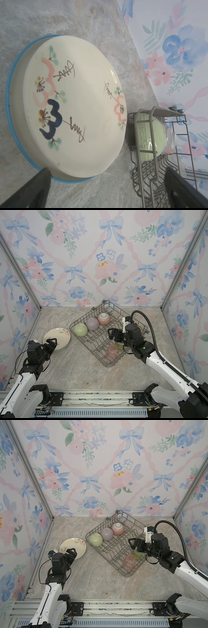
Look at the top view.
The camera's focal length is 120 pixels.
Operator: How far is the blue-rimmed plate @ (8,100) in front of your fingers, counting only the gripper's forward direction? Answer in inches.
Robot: 1.5in
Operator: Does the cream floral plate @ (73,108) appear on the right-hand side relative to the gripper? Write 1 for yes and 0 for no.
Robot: 0
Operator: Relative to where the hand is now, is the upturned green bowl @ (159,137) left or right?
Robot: right
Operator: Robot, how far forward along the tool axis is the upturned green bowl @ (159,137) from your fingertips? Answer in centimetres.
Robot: 14.3cm
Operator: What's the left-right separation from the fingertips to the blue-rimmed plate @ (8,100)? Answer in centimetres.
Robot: left: 9.1cm
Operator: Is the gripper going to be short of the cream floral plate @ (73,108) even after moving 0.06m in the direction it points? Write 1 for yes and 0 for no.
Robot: 1
